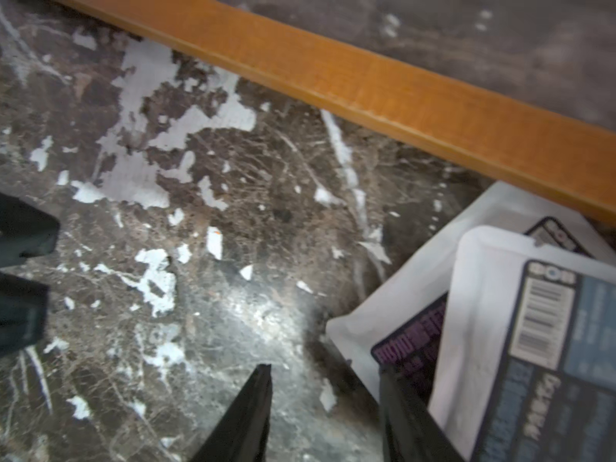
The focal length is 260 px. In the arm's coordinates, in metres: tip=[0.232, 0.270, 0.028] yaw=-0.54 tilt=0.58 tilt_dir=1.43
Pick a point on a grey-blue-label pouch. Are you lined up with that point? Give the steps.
Grey-blue-label pouch: pixel (597, 339)
Going straight down, the gripper lands at: (336, 359)
Error right in the picture ≈ 0.086 m
Error up in the picture ≈ 0.019 m
Picture right, in the arm's axes = (cos(yaw), sin(yaw)) = (cos(-0.54), sin(-0.54)) = (0.858, -0.514)
Picture up, in the arm's axes = (-sin(yaw), cos(yaw)) = (0.514, 0.858)
Move = error right · picture right + error up · picture up = 0.086 · (0.858, -0.514) + 0.019 · (0.514, 0.858) = (0.084, -0.028) m
Target = tip + move = (0.232, 0.270) + (0.084, -0.028) = (0.316, 0.242) m
Distance to move = √(0.084² + (-0.028)²) = 0.089 m
Lined up (within 0.02 m)? 0.089 ≥ 0.02, so no
